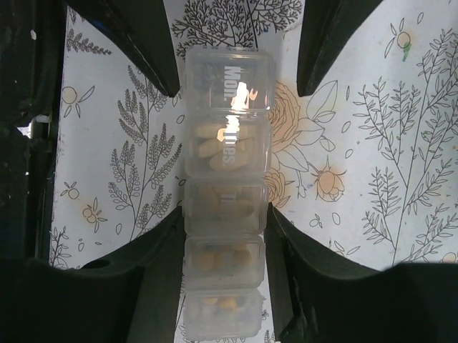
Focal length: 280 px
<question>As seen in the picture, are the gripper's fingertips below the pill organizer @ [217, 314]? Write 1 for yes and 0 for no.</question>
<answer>0.</answer>
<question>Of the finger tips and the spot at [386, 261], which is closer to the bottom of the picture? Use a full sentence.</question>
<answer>The spot at [386, 261] is nearer the bottom of the picture than the finger tips.</answer>
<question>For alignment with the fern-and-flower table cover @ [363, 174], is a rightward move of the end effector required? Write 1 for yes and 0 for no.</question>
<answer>1</answer>
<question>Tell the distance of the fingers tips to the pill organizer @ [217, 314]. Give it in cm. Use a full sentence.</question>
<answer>Right now, the pill organizer @ [217, 314] is 5 cm from the gripper tips.</answer>
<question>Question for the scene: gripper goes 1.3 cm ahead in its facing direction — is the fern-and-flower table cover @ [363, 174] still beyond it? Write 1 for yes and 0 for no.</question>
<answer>1</answer>
